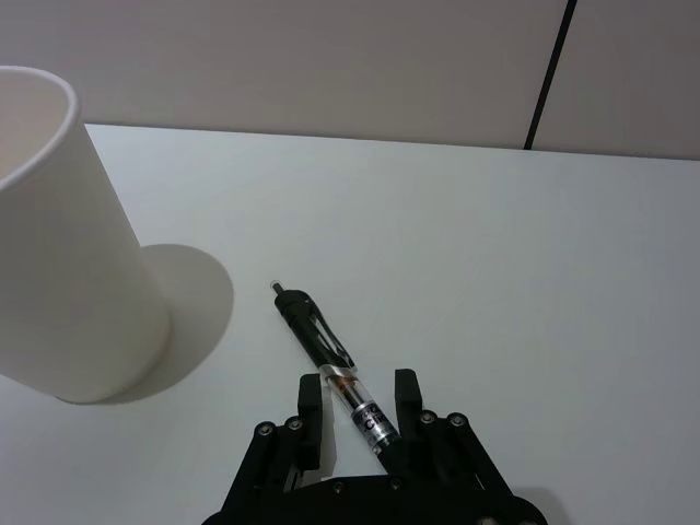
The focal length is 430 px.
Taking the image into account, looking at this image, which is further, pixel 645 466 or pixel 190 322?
pixel 190 322

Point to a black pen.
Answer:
[328,356]

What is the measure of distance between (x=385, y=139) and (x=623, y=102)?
142mm

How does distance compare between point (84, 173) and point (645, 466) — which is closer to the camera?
point (84, 173)

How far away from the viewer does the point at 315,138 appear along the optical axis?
0.299 metres

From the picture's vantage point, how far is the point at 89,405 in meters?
0.193

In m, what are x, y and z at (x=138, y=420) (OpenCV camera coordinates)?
(-0.092, 0.069, 0.188)

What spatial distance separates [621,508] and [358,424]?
10.4 centimetres

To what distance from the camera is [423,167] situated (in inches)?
10.81

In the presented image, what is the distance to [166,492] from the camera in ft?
0.559

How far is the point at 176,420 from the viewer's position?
0.188 metres

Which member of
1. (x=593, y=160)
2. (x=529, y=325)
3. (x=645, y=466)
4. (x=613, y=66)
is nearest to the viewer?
(x=645, y=466)

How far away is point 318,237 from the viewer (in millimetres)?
247

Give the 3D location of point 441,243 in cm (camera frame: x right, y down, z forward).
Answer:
(5.3, -1.1, 24.0)

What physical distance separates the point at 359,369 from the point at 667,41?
22.5 centimetres

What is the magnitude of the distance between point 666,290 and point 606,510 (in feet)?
0.380

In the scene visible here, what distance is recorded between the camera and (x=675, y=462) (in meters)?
0.170

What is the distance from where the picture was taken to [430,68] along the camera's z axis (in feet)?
0.824
